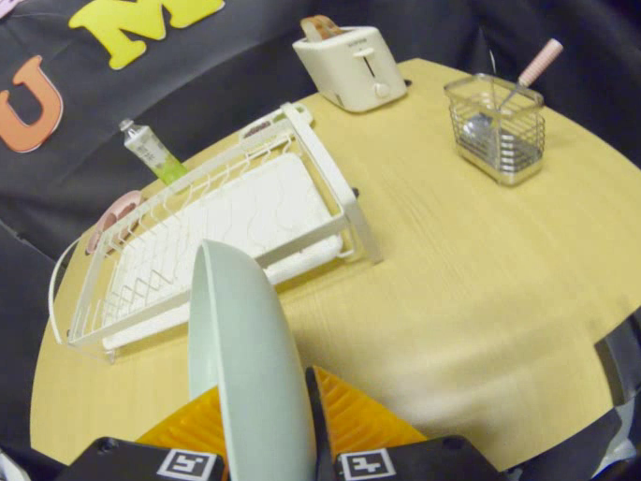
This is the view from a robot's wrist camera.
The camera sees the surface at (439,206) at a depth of 284 millimeters.
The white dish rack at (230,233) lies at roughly 382 millimeters from the camera.
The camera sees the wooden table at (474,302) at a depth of 202 millimeters.
